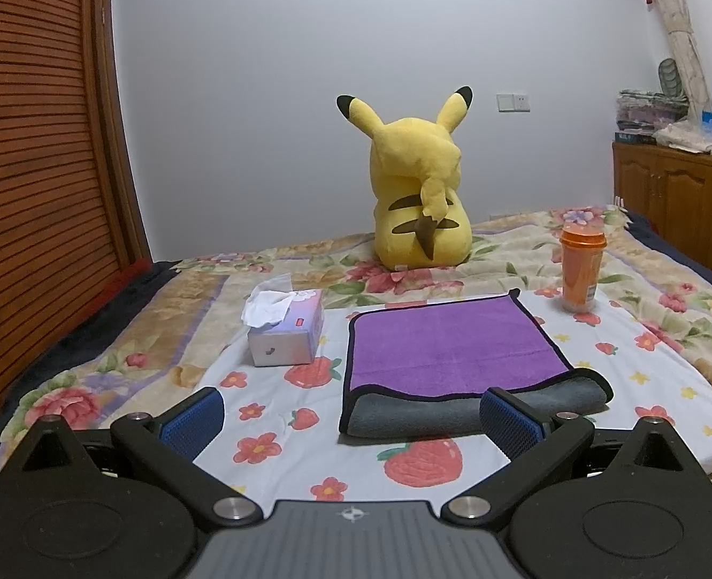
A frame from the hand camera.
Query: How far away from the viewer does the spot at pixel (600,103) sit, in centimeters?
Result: Estimated at 162.5 cm.
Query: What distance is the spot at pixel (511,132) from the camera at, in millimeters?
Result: It's 1735 mm away.
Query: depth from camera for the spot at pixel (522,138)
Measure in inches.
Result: That's 68.5 in.
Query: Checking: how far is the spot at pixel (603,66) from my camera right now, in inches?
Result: It's about 60.8 in away.
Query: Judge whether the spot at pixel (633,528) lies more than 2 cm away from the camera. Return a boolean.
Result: True
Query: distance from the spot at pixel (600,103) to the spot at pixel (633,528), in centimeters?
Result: Just about 224.7 cm.
